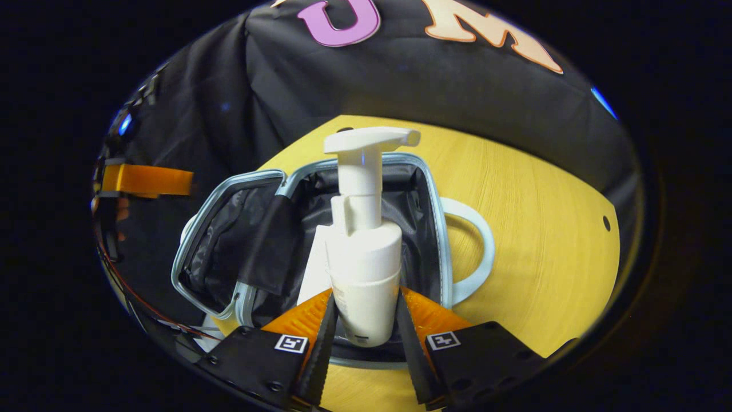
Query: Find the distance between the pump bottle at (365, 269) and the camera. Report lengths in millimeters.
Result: The pump bottle at (365, 269) sits about 89 millimeters away.
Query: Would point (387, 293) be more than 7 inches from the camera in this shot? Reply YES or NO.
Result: NO
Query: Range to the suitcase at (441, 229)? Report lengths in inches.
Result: Around 7.5 inches.
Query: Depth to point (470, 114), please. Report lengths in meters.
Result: Estimated at 0.373 meters.
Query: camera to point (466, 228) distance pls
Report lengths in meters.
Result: About 0.262 meters from the camera.
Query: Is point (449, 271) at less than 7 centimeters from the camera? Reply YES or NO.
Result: NO
